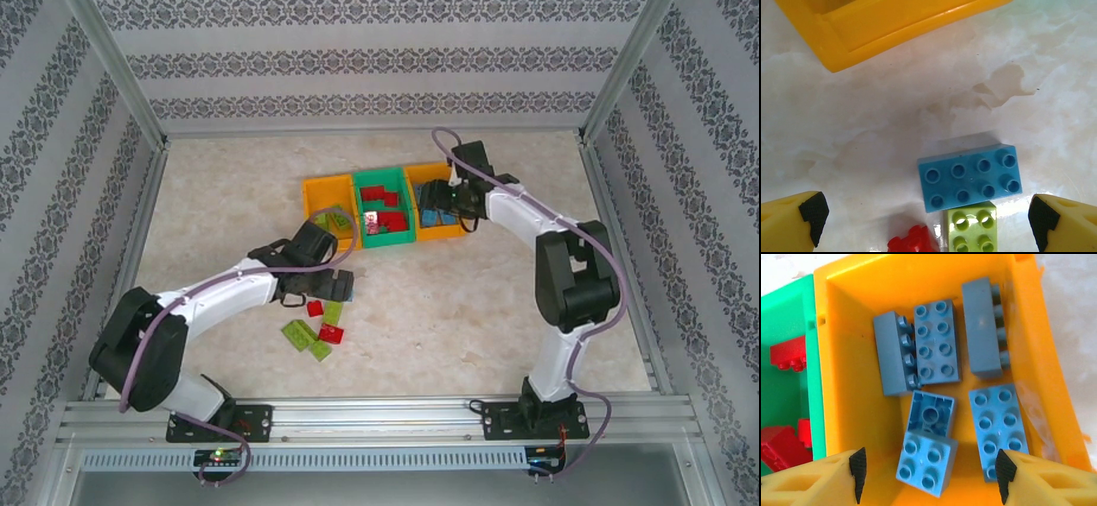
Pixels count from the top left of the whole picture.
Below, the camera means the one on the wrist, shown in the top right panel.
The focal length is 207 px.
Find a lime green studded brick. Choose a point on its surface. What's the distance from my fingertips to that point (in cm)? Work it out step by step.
Where the fingertips would meet: at (927, 203), depth ≈ 9.4 cm
Lime green studded brick: at (971, 228), depth ≈ 13.0 cm
Forward = object depth − fingertip depth = 13.0 − 9.4 = 3.6 cm
Right of the fingertips ≈ 2.8 cm
Down from the fingertips ≈ 3.0 cm
Total distance = √(forward² + right² + down²) = √(3.6² + 2.8² + 3.0²) = 5.5 cm
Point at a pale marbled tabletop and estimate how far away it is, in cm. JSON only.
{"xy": [892, 121], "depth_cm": 14.4}
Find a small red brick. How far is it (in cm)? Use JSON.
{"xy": [913, 242], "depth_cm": 12.5}
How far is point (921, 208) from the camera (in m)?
0.147
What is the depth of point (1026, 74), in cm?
15.1
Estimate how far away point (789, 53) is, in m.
0.139
